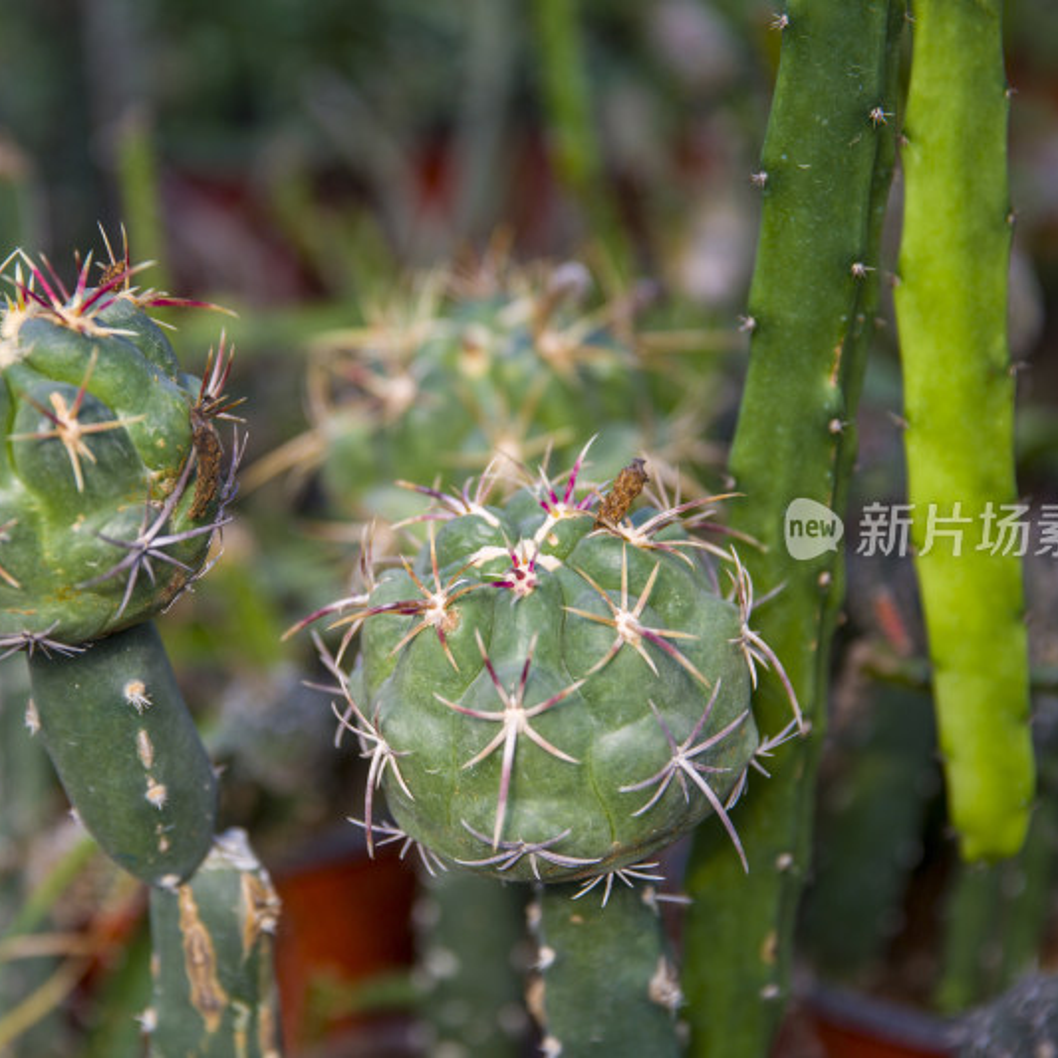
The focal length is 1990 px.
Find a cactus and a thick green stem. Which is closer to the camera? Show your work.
Cactus: at (58, 525), depth ≈ 27.0 cm
Thick green stem: at (128, 753), depth ≈ 29.9 cm
Comparison: 27.0 < 29.9
Closer: cactus
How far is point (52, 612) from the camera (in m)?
0.274
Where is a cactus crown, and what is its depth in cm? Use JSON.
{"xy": [552, 675], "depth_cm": 27.9}
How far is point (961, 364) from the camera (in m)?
0.325
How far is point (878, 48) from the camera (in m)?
0.302
